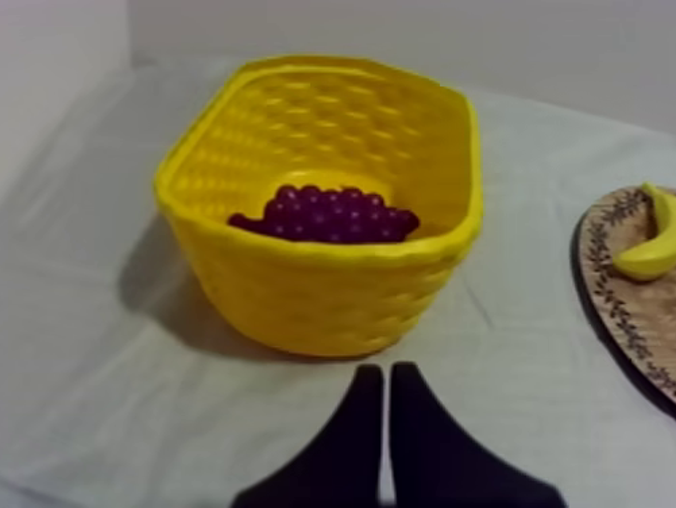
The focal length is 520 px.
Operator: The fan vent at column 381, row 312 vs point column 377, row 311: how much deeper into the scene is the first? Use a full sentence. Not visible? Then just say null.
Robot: null
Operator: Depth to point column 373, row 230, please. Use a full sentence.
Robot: The camera sees point column 373, row 230 at a depth of 37.5 centimetres.
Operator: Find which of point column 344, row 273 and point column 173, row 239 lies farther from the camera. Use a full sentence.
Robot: Of point column 344, row 273 and point column 173, row 239, the more distant from the viewpoint is point column 173, row 239.
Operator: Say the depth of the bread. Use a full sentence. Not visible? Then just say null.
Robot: null
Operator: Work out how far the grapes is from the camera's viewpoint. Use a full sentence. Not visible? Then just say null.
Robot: The z-distance from the camera to the grapes is 37.6 centimetres.
